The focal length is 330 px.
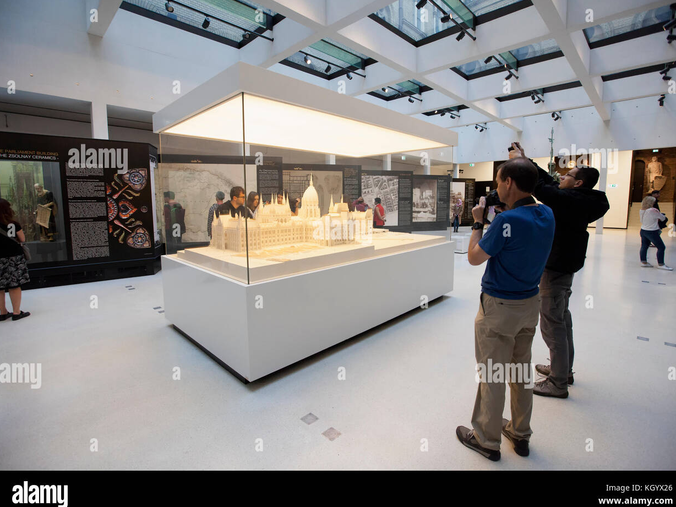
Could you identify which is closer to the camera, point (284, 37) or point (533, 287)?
point (533, 287)

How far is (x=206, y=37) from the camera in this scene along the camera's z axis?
9769 millimetres

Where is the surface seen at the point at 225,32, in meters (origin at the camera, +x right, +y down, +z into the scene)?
(-3.21, -6.31, 9.59)

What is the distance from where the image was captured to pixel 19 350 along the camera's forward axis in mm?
4196

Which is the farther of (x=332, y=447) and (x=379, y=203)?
(x=379, y=203)

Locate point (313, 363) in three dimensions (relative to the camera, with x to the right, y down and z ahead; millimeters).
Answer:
(-288, 1295, 3918)

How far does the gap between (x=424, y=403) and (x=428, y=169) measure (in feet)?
16.9

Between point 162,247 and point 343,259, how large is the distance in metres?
7.14

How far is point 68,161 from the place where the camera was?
24.4ft

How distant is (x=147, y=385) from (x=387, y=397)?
2.46m

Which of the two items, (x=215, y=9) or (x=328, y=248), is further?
(x=215, y=9)

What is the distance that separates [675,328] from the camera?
475cm

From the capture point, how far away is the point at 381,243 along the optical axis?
5.57m

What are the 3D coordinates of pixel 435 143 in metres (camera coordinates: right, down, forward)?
(1.79, -2.02, 6.11)

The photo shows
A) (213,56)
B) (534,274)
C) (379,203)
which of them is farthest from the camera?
(213,56)

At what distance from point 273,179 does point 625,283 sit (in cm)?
787

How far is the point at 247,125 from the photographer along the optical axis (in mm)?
3595

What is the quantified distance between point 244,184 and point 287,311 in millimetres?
1397

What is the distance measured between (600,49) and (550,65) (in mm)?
1290

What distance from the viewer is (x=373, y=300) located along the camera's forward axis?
472 centimetres

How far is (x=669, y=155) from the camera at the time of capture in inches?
683

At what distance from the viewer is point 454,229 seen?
1723cm

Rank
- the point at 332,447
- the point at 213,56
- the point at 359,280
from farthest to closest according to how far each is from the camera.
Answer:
1. the point at 213,56
2. the point at 359,280
3. the point at 332,447
